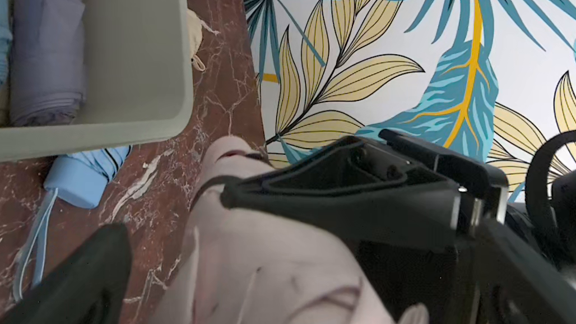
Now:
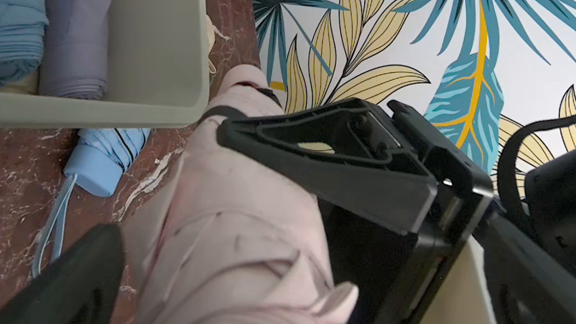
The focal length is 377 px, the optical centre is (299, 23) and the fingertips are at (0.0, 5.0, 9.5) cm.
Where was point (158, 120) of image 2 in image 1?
[140, 137]
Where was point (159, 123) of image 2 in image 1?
[141, 139]
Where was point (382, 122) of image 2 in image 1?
[383, 149]
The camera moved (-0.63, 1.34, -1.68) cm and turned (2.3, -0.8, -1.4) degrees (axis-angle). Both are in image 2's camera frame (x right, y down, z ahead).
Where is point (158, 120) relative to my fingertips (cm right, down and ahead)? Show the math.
Same point in image 1: (140, 137)
Lens distortion: small
Without the rotation = (140, 137) rotated by (-2.3, 0.8, 1.4) degrees = (141, 149)
Parallax in y = 149 - 120 = 29 px
Pixels from centre = 149 - 23 = 126 px
Depth = (focal length * move down - pixels from centre * move ahead) / parallax = (377 * 1.34 - 126 * (-1.68)) / 29 = (505.18 - (-211.68)) / 29 = 716.86 / 29 = 24.7 cm
Right of the camera ≈ -9.2 cm
Down from the camera ≈ 6.0 cm
From the fingertips = (right, down, depth) - fingertips = (-9.2, 6.0, 24.7) - (0.0, 5.0, 9.5) = (-9.2, 1.0, 15.2) cm
Is that point where the fingertips would close? no
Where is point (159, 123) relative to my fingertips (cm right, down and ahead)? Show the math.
Same point in image 1: (141, 139)
Lens distortion: small
Without the rotation = (141, 139) rotated by (-2.3, 0.8, 1.4) degrees = (142, 151)
Parallax in y = 151 - 123 = 28 px
Pixels from centre = 151 - 23 = 128 px
Depth = (focal length * move down - pixels from centre * move ahead) / parallax = (377 * 1.34 - 128 * (-1.68)) / 28 = (505.18 - (-215.04)) / 28 = 720.22 / 28 = 25.7 cm
Right of the camera ≈ -9.6 cm
Down from the camera ≈ 6.3 cm
From the fingertips = (right, down, depth) - fingertips = (-9.6, 6.3, 25.7) - (0.0, 5.0, 9.5) = (-9.6, 1.3, 16.2) cm
Is that point where the fingertips would close? no
